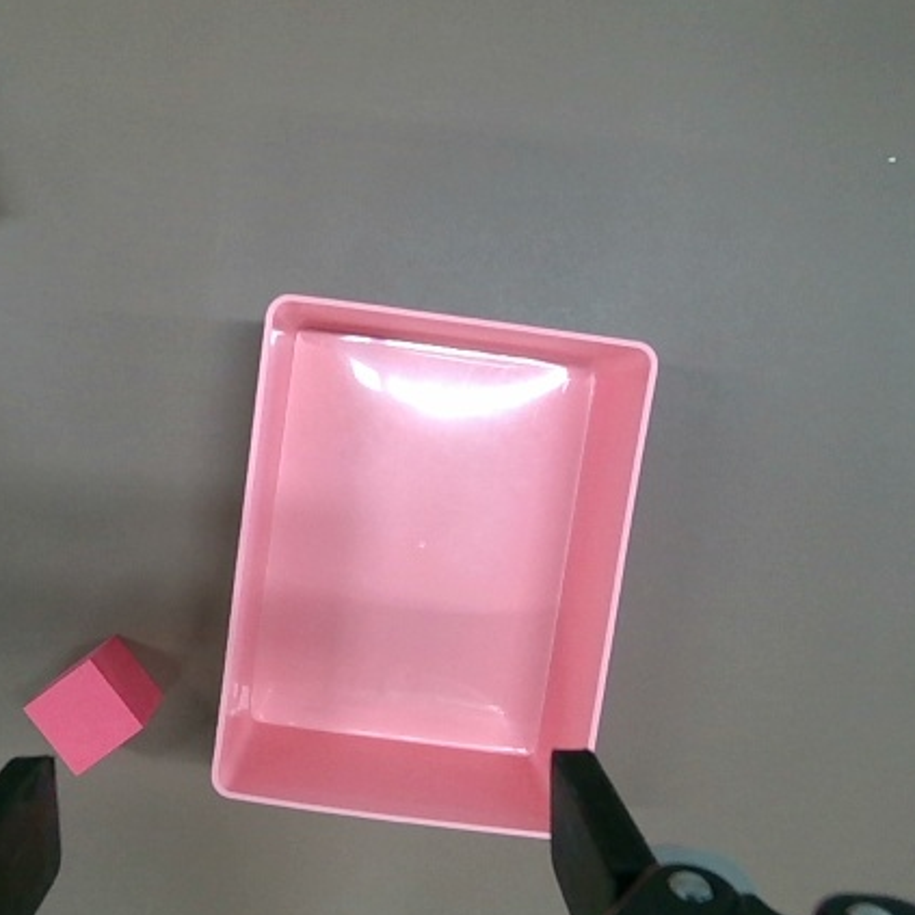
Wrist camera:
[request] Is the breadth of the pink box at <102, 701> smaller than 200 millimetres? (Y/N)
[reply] Y.
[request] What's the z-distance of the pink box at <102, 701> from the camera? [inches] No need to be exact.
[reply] Roughly 22 inches.
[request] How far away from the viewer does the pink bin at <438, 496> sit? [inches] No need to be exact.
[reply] Roughly 24 inches.
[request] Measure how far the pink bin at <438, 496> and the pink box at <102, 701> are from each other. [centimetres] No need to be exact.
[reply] Roughly 27 centimetres.
